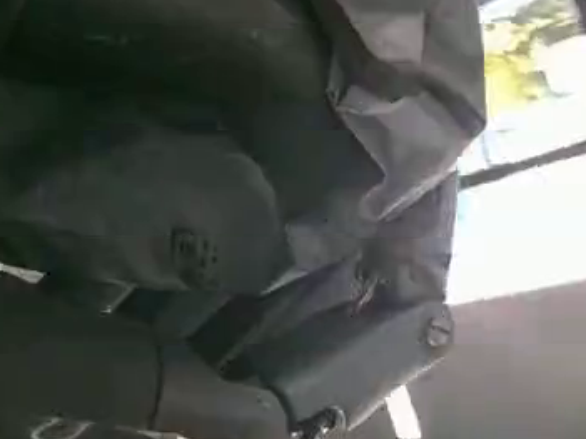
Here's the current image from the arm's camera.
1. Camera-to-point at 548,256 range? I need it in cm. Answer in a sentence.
Measured from the camera, the point at 548,256 is 285 centimeters away.
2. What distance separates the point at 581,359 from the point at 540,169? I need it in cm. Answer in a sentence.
The estimated distance from the point at 540,169 to the point at 581,359 is 79 centimeters.
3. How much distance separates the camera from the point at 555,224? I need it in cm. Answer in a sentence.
Looking through the camera, the point at 555,224 is about 282 centimeters away.
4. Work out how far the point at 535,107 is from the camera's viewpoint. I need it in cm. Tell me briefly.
The depth of the point at 535,107 is 283 centimeters.
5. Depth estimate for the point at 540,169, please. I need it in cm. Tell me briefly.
The depth of the point at 540,169 is 284 centimeters.
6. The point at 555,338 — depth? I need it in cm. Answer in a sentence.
Seen from the camera, the point at 555,338 lies at a depth of 286 centimeters.
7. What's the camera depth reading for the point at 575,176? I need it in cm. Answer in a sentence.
The distance between the lens and the point at 575,176 is 275 centimeters.
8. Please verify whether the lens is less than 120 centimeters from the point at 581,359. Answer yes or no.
No
